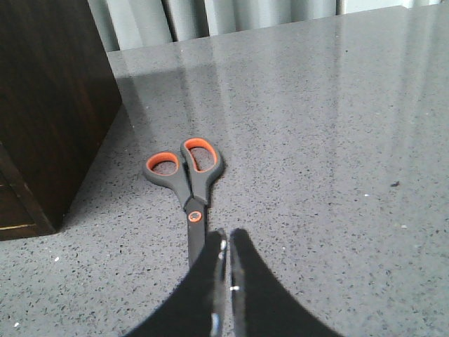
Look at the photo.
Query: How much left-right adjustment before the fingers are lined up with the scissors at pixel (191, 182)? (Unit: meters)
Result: left: 0.031 m
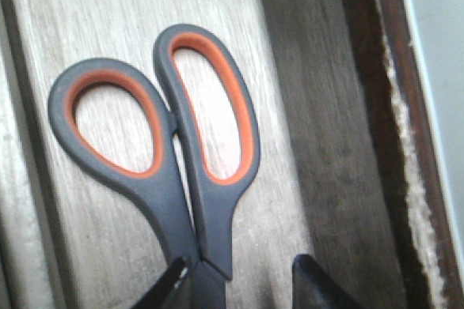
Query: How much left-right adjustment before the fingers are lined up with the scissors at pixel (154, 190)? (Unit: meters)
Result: left: 0.034 m
